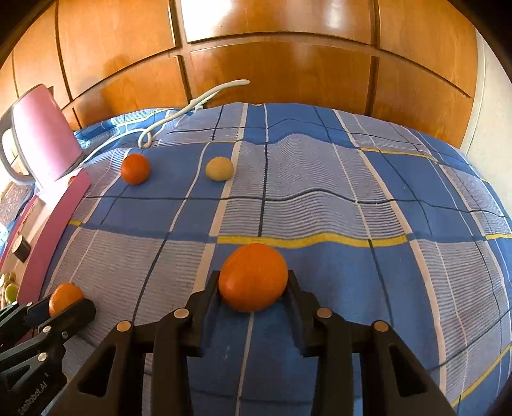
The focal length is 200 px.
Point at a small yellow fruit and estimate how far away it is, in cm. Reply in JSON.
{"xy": [219, 168], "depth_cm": 19.2}
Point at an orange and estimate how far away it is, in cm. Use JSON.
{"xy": [253, 277], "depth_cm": 9.3}
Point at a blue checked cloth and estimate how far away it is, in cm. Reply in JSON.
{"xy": [383, 221], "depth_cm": 14.9}
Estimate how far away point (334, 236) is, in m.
0.140
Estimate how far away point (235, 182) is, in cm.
19.7
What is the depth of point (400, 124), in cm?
32.6
